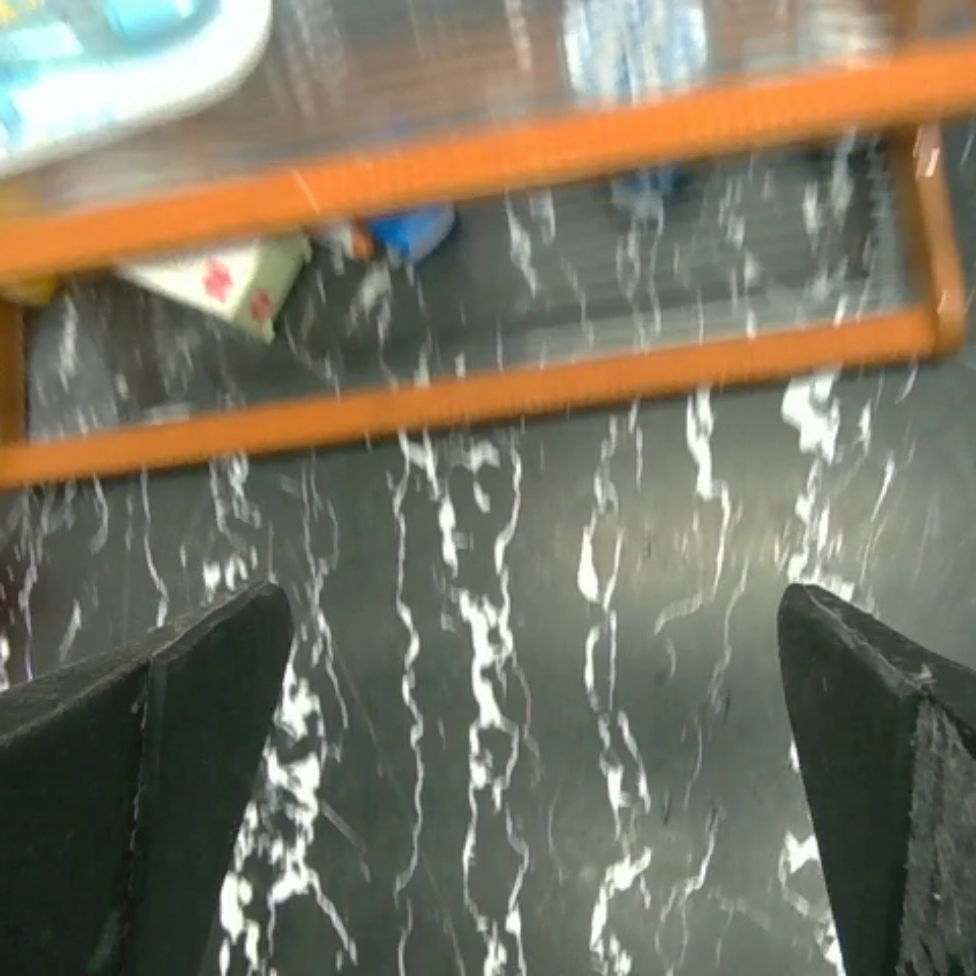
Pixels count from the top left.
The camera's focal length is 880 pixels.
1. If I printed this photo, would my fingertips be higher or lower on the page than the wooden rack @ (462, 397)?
Lower.
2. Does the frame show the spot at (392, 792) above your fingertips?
No.
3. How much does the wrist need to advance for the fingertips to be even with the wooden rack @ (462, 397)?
~224 mm.
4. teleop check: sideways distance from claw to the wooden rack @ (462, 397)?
42 mm to the left.
